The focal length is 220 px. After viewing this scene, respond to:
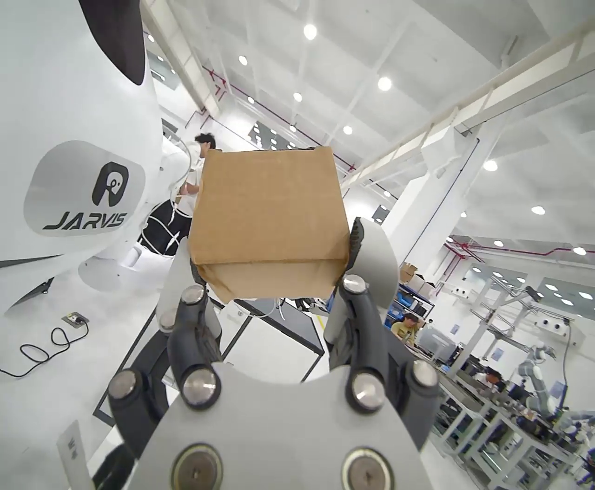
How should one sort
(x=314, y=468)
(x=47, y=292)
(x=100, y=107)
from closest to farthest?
(x=314, y=468) → (x=100, y=107) → (x=47, y=292)

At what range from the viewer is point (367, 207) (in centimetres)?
761.2

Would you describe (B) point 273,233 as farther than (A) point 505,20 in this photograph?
No

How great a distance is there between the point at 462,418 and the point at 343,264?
4046 mm

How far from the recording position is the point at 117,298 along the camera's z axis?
1.98 meters

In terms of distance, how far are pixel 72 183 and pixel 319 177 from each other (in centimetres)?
13.9

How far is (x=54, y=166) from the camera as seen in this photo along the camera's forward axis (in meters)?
0.11

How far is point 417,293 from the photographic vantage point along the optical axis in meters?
4.59

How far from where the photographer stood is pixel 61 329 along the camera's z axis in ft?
4.59

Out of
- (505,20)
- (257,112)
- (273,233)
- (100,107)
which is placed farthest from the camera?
(257,112)

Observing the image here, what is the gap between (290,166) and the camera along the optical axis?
0.12 metres

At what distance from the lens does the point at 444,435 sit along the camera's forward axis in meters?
2.66

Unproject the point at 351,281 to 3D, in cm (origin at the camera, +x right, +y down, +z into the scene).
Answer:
(2.4, 1.6, 8.5)

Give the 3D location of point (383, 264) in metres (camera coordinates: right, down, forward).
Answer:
(0.040, 0.011, 0.092)

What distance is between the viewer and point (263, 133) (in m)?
7.06

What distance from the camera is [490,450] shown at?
2.46 meters

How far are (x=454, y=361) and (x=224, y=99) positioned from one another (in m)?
8.56

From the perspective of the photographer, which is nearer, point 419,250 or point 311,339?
point 311,339

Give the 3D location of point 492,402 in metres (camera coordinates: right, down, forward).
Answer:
(2.854, 2.247, 2.791)

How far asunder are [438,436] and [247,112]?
8434 millimetres

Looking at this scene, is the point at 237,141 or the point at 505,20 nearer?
the point at 505,20

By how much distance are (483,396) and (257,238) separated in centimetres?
457.0

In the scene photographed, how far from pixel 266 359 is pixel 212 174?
1051 mm
